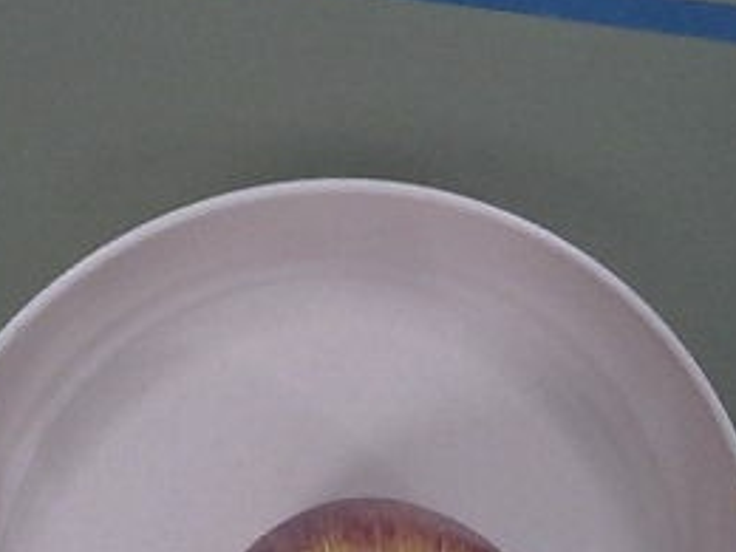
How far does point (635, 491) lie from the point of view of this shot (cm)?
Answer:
Approximately 32.2 cm.
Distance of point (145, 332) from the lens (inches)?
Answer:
Approximately 12.1 in.
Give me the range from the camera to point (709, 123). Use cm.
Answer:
Approximately 34.2 cm.
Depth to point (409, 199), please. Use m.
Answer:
Approximately 0.301 m.
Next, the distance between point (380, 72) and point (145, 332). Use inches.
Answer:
Approximately 3.5 in.
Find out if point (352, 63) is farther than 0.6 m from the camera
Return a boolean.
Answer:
False
